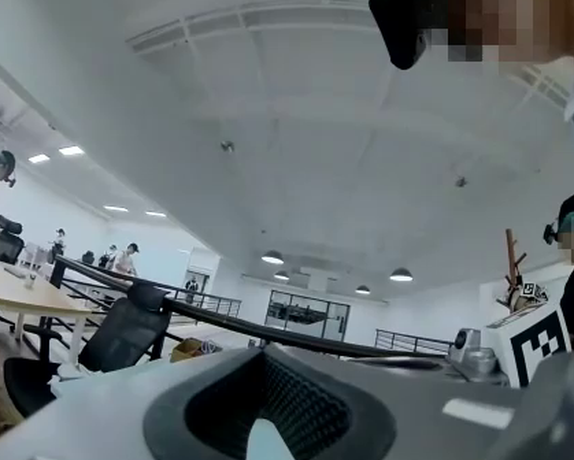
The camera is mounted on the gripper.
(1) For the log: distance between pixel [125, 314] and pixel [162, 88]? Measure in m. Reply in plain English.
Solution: Roughly 2.93 m in a straight line.
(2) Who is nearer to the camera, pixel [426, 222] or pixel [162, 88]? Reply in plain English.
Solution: Pixel [162, 88] is nearer the lens.
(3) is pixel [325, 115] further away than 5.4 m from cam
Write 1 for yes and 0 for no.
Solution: 0
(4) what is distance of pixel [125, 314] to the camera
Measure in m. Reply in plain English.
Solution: 1.04 m from the camera.
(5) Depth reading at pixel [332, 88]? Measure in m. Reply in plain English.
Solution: The camera is 2.38 m from pixel [332, 88].
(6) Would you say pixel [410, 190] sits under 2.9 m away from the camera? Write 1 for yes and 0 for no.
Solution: 0
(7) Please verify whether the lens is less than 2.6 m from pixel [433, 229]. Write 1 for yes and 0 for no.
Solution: 0
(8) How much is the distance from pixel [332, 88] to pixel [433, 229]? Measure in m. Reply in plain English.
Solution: They're about 4.22 m apart.
